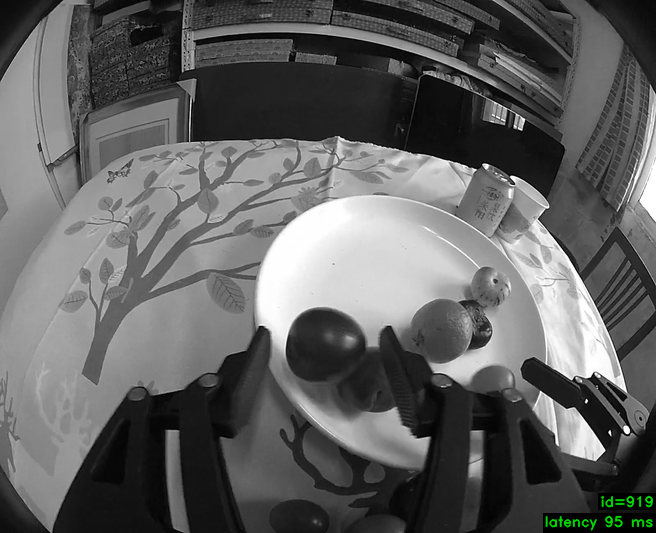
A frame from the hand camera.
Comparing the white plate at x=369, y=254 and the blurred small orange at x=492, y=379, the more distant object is the white plate.
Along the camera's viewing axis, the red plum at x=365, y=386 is 4.7 inches out.
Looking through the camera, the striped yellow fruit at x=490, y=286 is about 7.5 inches away.
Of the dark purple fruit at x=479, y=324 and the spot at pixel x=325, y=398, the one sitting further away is the dark purple fruit at x=479, y=324.
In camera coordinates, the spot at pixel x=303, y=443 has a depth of 5.0 inches.
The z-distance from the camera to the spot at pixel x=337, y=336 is 4.3 inches.
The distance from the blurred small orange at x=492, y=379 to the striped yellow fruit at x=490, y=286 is 3.7 inches.
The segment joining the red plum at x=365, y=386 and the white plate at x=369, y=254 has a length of 5.6 inches.
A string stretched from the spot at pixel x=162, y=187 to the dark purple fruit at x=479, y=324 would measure 15.5 inches.
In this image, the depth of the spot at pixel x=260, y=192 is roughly 11.7 inches.
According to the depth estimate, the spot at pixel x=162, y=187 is 11.1 inches from the camera.
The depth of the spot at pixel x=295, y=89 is 30.3 inches.
